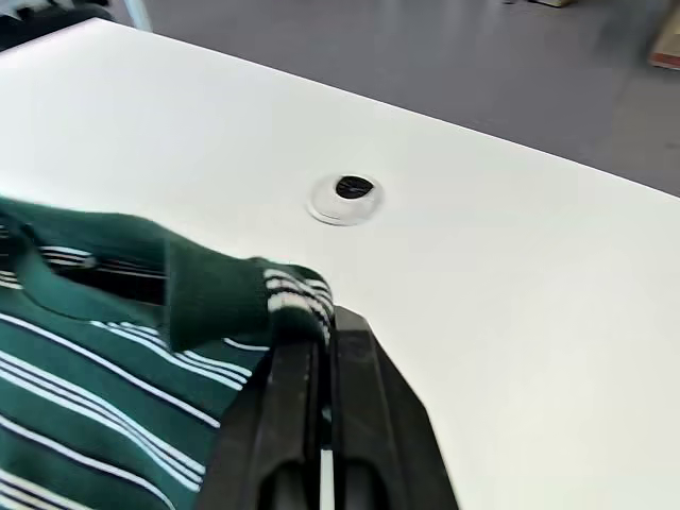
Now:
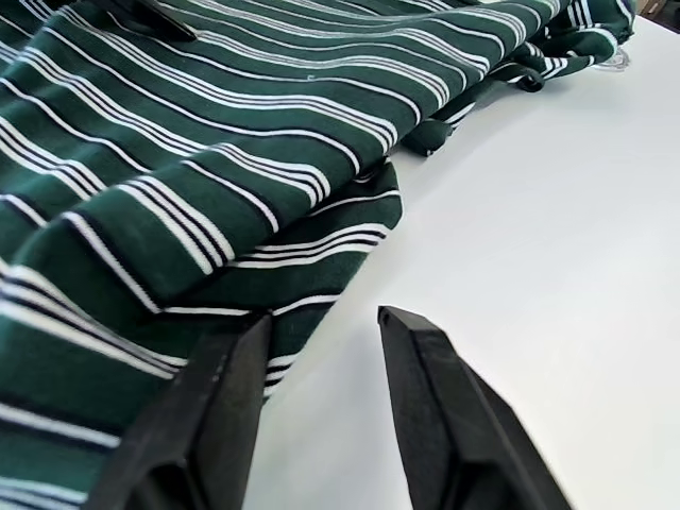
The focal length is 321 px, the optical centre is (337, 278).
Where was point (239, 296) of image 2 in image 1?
moved
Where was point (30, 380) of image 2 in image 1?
out of view
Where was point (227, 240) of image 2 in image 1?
out of view
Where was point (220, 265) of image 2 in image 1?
out of view
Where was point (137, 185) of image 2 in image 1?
out of view
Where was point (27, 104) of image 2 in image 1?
out of view
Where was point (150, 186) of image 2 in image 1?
out of view
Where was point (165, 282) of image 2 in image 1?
moved
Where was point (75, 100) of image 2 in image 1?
out of view
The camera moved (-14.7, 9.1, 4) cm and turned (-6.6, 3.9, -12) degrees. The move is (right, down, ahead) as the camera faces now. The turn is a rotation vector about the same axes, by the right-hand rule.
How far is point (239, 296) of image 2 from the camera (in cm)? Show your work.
In image 1: it moved, so can't triangulate
Estimated depth ≈ 9.7 cm
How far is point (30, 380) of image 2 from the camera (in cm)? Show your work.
In image 1: out of view, so can't triangulate
Estimated depth ≈ 7.6 cm
